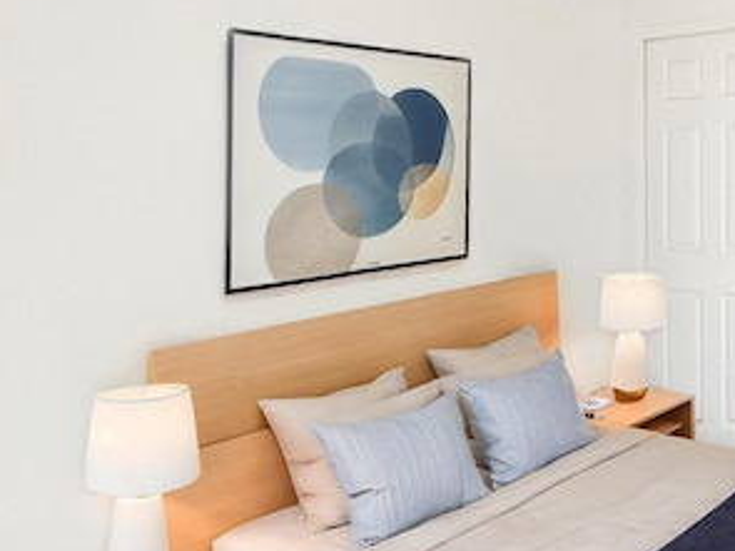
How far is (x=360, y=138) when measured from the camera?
3189 millimetres

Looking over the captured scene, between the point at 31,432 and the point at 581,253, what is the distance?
253cm

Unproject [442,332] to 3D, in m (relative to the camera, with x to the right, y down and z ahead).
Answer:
(0.27, 0.20, 3.48)

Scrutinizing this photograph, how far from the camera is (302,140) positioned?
119 inches

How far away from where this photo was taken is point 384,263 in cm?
330

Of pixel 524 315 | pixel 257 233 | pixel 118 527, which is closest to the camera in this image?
pixel 118 527

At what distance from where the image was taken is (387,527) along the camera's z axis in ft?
8.47

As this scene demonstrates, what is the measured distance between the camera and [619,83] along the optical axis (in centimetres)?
447

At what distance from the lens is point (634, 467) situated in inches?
118

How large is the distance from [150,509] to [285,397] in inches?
26.1

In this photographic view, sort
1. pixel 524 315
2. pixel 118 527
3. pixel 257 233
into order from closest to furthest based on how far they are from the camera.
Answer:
pixel 118 527 < pixel 257 233 < pixel 524 315

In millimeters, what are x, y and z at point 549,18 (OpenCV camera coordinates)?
(747, -1051, 4048)

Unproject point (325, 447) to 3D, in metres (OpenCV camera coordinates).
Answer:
(-0.11, 0.46, 2.67)

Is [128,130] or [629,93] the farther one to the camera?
[629,93]

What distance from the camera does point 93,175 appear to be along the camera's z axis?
258cm

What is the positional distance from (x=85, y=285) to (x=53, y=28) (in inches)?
23.7

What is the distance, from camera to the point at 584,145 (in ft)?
14.0

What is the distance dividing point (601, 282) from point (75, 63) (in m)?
2.61

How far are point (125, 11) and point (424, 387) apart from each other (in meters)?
1.32

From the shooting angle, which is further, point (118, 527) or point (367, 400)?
point (367, 400)

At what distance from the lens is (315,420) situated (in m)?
2.78

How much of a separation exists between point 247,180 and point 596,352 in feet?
6.80
